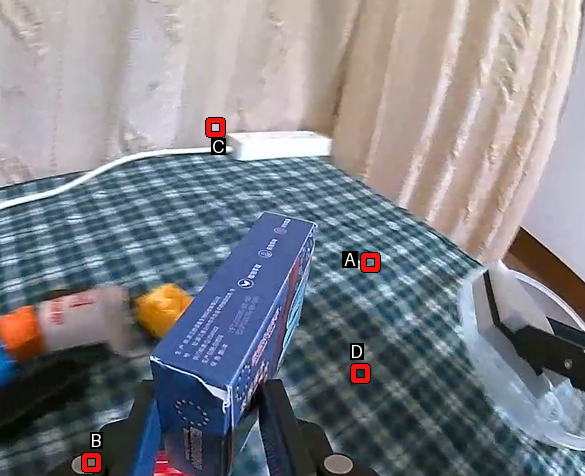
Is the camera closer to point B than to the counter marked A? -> Yes
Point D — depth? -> 10.6 in
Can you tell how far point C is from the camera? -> 21.0 in
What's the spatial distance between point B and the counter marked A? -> 13.8 in
